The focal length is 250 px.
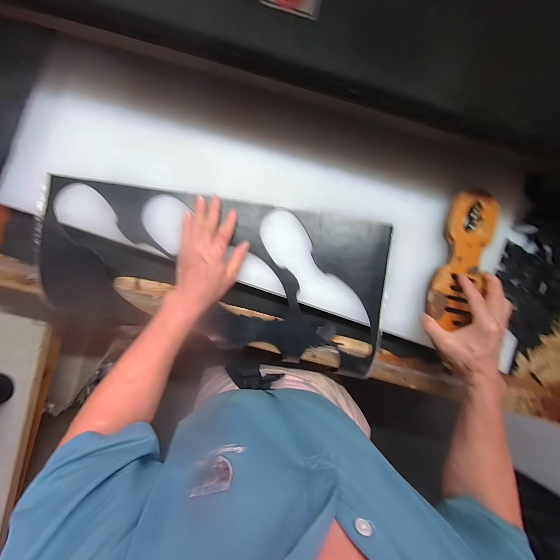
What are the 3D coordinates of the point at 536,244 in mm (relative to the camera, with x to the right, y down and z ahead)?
(484, -66, 464)

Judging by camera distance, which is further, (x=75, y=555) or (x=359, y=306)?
(x=359, y=306)

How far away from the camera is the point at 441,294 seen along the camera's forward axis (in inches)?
16.20

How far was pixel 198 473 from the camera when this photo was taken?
23.8cm

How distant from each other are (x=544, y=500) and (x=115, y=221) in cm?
175.1

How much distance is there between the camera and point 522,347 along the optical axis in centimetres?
49.2

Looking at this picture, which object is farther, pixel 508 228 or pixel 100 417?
pixel 508 228

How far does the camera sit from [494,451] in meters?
0.353

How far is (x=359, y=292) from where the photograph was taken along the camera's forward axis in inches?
16.95

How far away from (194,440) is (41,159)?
484mm

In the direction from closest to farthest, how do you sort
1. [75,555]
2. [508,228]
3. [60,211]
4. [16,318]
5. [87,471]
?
1. [75,555]
2. [87,471]
3. [60,211]
4. [508,228]
5. [16,318]

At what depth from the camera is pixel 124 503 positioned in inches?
8.43

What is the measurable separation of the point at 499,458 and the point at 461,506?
0.088 meters

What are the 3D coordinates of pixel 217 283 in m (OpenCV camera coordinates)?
(-0.095, 0.005, 0.372)

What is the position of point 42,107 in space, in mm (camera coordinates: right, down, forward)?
(-378, -274, 392)

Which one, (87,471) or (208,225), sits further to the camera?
(208,225)

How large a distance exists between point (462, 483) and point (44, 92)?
35.37 inches

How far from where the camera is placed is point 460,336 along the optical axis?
37.6cm

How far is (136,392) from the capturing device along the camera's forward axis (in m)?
0.325

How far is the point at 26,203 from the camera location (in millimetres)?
383

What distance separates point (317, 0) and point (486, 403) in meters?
0.552

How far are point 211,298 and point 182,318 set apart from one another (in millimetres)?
48

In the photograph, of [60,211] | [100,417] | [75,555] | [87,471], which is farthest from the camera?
[60,211]
